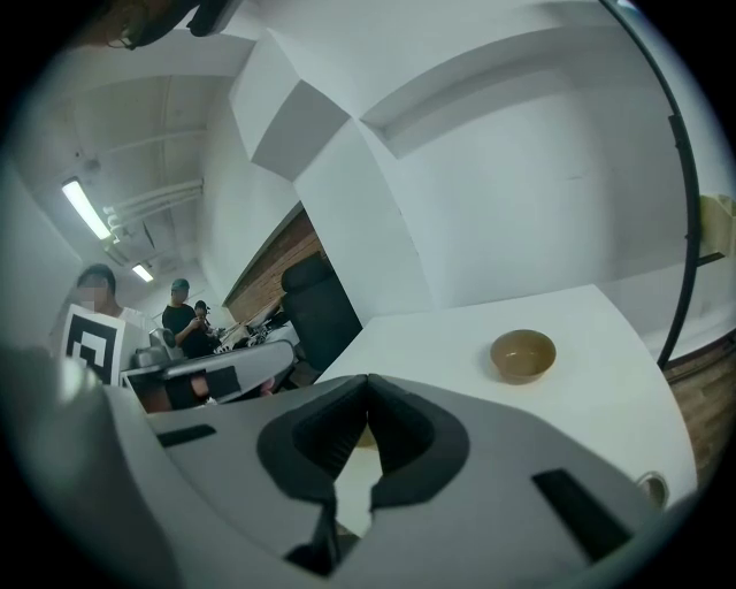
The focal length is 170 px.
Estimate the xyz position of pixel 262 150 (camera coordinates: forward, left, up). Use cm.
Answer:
(49.2, 40.3, 54.1)

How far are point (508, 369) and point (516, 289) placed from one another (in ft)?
1.490

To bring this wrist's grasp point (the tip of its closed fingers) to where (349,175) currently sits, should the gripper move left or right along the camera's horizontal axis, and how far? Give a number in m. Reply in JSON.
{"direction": "left", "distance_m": 0.057}

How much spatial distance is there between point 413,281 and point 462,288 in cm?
25.6

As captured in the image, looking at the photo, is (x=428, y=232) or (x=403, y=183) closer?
(x=403, y=183)

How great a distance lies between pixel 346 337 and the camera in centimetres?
96.5

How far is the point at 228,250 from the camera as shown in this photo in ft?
5.467

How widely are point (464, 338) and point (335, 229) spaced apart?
594 millimetres

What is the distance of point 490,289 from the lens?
607mm

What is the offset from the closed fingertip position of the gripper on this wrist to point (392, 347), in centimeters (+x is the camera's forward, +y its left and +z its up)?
(39.0, -8.1, -11.7)

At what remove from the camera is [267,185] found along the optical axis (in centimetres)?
86.0

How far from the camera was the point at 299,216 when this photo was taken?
1.016 meters

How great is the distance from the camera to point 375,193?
1.683ft

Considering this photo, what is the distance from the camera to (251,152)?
50.2cm

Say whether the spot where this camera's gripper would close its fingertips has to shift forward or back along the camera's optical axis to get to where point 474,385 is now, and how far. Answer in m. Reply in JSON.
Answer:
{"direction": "forward", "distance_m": 0.165}

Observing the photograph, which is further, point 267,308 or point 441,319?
point 267,308

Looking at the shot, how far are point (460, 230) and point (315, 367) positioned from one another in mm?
1124

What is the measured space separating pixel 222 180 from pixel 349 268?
160.6 centimetres

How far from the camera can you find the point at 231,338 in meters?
1.277

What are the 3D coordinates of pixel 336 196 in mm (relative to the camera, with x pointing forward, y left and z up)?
(592, 117, 354)

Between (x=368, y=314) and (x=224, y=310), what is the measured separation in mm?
5111

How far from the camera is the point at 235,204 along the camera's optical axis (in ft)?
3.823

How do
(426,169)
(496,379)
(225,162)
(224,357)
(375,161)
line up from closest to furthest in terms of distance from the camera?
(224,357) → (496,379) → (375,161) → (426,169) → (225,162)

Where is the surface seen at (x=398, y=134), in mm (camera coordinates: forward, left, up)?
(513, -115, 591)

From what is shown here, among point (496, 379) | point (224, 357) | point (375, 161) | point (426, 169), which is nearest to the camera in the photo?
point (224, 357)

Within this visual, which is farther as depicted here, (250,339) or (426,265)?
(250,339)

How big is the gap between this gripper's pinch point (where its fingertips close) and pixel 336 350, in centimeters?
95.2
